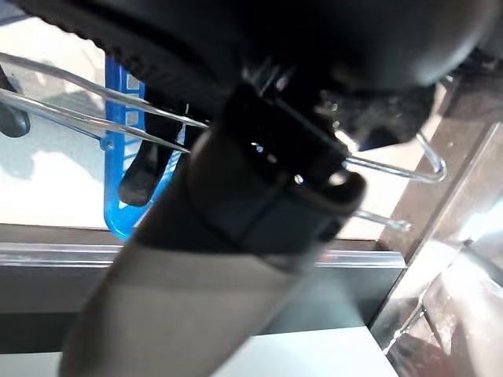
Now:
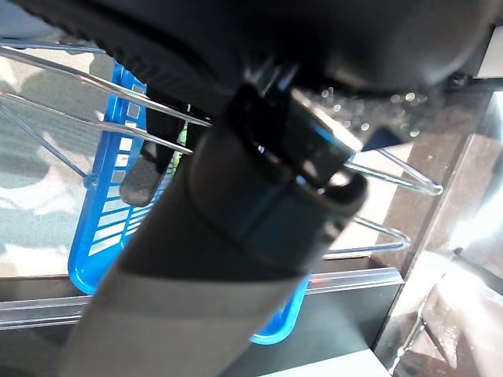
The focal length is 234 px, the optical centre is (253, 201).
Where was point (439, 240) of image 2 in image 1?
[449, 230]
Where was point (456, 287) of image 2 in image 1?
[461, 277]
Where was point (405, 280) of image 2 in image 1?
[408, 265]
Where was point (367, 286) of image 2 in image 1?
[369, 266]
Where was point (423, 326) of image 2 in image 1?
[422, 312]
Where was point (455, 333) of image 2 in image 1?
[453, 321]
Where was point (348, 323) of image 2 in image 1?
[346, 300]
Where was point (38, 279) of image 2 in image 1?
[70, 228]
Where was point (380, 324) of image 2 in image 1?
[378, 304]
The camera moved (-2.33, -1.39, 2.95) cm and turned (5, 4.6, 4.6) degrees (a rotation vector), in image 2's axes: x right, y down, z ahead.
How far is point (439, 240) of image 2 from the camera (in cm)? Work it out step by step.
Match in image 1: (449, 230)
Lens distortion: small
With the camera's turn undone = (449, 230) rotated by (-5, -4.6, -4.6) degrees = (423, 234)
Parallax in x = 423 - 439 = -16 px
Pixels from centre = 423 - 253 = 170 px
Depth = (focal length * move right - pixels from centre * move ahead) / parallax = (234 * (-2.33) - 170 * 2.95) / (-16) = (-545.22 - 501.5) / (-16) = -1046.72 / (-16) = 65.4 cm
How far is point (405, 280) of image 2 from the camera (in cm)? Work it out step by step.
Match in image 1: (408, 265)
Lens distortion: small
With the camera's turn undone = (408, 265) rotated by (-5, -4.6, -4.6) degrees = (391, 272)
Parallax in x = 391 - 405 = -14 px
Pixels from centre = 391 - 253 = 138 px
Depth = (focal length * move right - pixels from centre * move ahead) / parallax = (234 * (-2.33) - 138 * 2.95) / (-14) = (-545.22 - 407.1) / (-14) = -952.32 / (-14) = 68.0 cm
